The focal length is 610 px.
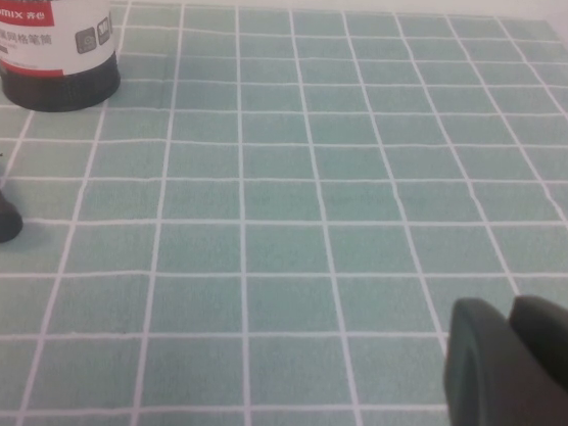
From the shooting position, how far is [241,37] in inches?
22.88

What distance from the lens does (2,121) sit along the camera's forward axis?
0.43 m

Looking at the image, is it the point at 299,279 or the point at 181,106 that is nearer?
the point at 299,279

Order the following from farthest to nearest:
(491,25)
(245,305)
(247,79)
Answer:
(491,25) > (247,79) > (245,305)

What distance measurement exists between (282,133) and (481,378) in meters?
0.39

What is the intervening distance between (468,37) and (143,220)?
41.9cm

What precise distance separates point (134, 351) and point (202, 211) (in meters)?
0.11

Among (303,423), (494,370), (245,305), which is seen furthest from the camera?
(245,305)

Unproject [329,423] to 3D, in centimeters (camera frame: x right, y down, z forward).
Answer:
(2.1, 9.6, 28.0)

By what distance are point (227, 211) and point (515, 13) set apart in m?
0.47

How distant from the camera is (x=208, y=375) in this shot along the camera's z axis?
0.949 feet

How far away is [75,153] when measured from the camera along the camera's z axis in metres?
0.41

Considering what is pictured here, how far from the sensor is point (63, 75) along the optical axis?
0.43 m

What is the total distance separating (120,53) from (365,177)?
248 millimetres

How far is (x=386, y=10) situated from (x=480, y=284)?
39.6cm

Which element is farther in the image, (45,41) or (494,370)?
(45,41)

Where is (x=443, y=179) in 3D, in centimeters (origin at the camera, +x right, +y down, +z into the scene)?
(11.3, -2.4, 44.0)

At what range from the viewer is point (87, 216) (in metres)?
0.36

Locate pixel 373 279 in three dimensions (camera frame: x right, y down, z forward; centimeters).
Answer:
(5.1, 3.8, 35.3)

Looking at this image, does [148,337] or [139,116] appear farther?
[139,116]

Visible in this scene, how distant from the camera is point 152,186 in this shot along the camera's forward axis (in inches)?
15.48

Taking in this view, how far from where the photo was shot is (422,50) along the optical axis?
0.60 meters

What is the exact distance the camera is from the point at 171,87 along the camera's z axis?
0.50 meters
